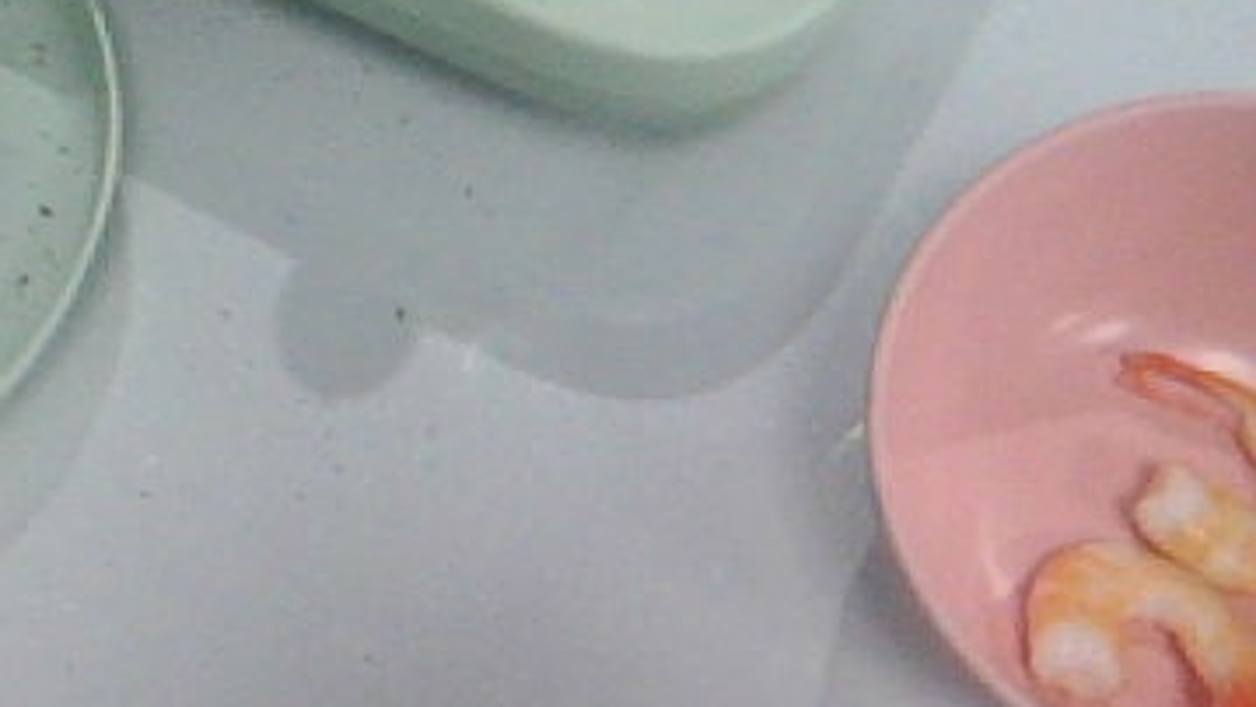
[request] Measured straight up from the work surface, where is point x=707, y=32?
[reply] It's 6.0cm up.
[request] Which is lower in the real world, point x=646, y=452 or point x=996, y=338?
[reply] It's point x=646, y=452.
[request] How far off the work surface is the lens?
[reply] The camera is at 33.4cm.
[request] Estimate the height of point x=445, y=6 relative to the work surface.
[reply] Its height is 5.1cm.
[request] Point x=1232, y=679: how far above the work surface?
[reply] It's 1.7cm up.
